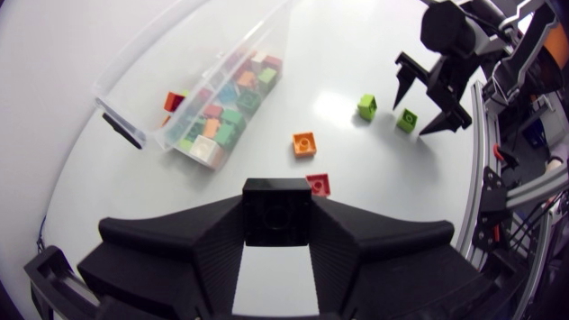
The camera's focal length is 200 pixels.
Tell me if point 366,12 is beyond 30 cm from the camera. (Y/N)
Y

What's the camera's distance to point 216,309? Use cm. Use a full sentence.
The z-distance from the camera to point 216,309 is 5.3 cm.

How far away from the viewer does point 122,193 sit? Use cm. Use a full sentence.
The estimated depth of point 122,193 from the camera is 29.5 cm.

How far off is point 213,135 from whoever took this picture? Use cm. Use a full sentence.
Seen from the camera, point 213,135 lies at a depth of 23.8 cm.

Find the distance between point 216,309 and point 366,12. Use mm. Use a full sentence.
Point 216,309 and point 366,12 sit about 699 mm from each other.

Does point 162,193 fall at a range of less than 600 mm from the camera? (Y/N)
Y

